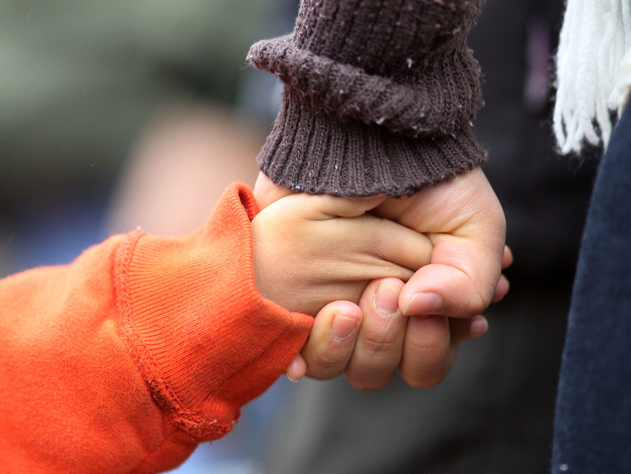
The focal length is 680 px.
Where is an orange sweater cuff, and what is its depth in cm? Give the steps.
Pixel: (203, 319)
Opposite edges: (192, 234), (220, 435)
Size in pixels = sqrt((220 - 192)**2 + (435 - 234)**2) = 203 px
Actual size ~ 7.6 cm
Distance from the camera = focal length * actual size / size in pixels = 680 * 7.6 / 203 = 25.5 cm
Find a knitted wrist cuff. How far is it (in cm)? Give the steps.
Pixel: (358, 155)
Opposite edges: (263, 146), (481, 163)
Size in pixels = sqrt((481 - 263)**2 + (163 - 146)**2) = 219 px
Actual size ~ 8.2 cm
Distance from the camera = focal length * actual size / size in pixels = 680 * 8.2 / 219 = 25.5 cm
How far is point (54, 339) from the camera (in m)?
0.250
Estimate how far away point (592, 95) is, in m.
0.280
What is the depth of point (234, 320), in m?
0.248
